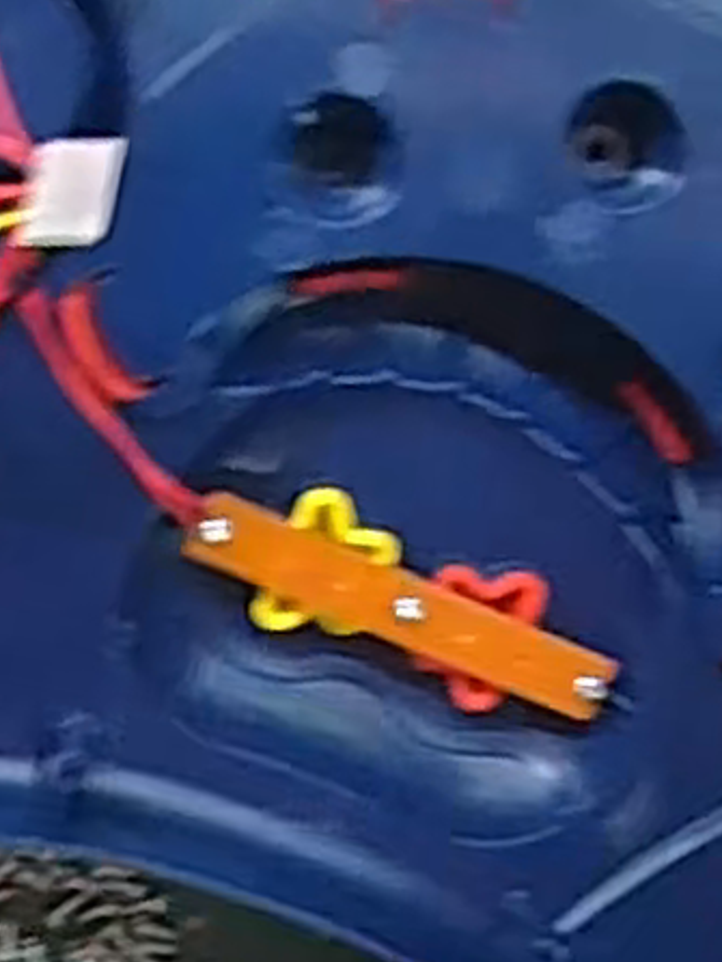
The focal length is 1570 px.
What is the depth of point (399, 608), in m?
0.283
